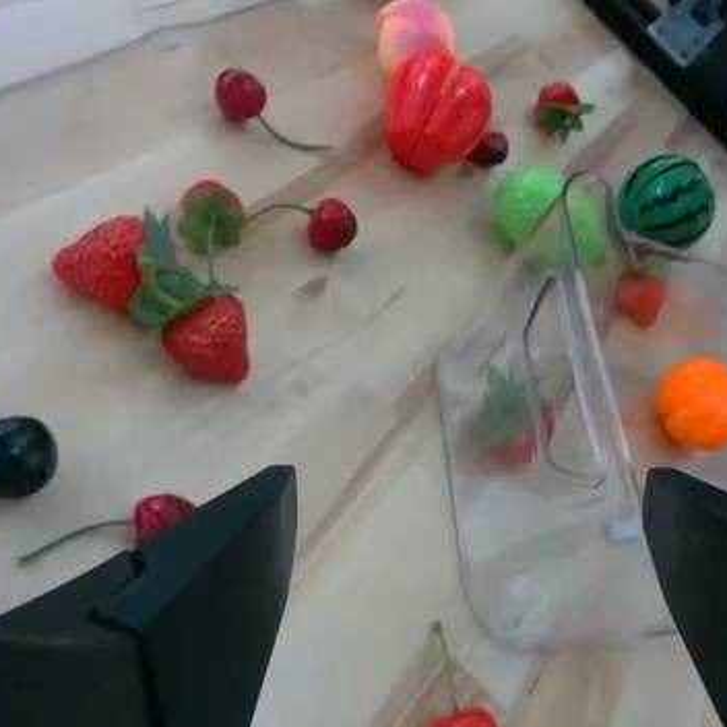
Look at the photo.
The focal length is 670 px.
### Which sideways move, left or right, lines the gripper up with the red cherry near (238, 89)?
left

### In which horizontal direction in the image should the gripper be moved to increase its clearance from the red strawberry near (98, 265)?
right

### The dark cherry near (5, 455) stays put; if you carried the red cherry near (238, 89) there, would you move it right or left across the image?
left

